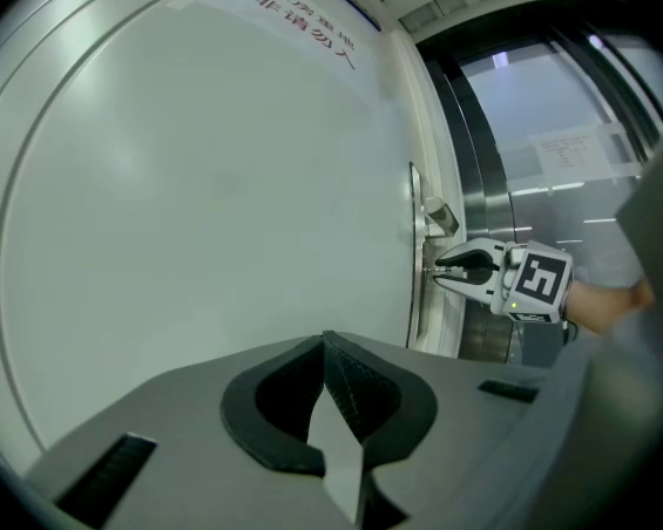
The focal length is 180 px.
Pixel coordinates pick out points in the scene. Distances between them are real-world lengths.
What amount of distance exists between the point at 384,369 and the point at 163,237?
12.9cm

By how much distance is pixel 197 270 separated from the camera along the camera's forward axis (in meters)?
0.088

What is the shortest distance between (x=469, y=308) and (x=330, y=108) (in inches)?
27.31

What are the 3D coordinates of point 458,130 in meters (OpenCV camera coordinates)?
(0.583, -0.590, 0.570)

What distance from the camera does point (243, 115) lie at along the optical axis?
9.6 cm

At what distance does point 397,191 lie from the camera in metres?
0.247

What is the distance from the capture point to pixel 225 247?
99 millimetres

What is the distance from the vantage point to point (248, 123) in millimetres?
99

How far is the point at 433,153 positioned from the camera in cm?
34.1

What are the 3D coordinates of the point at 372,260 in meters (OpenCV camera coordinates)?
(0.048, -0.004, 0.202)

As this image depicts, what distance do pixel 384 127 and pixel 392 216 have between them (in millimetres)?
154

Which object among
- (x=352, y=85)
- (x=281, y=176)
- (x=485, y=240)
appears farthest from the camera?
(x=485, y=240)

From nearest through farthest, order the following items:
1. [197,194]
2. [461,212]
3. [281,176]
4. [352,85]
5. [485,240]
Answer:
[197,194]
[281,176]
[352,85]
[485,240]
[461,212]

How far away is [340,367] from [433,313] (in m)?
0.308

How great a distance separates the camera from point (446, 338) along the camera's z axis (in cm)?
33.1

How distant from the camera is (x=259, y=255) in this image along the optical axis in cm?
11.5

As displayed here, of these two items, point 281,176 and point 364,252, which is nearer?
point 281,176

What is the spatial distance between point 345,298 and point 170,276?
142 mm

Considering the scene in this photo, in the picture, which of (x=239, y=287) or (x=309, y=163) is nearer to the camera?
(x=239, y=287)

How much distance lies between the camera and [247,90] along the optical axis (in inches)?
3.67

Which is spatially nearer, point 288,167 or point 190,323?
point 190,323

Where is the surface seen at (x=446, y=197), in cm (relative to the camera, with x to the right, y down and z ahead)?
(25.9, -14.6, 34.0)

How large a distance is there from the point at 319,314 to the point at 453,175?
469 millimetres
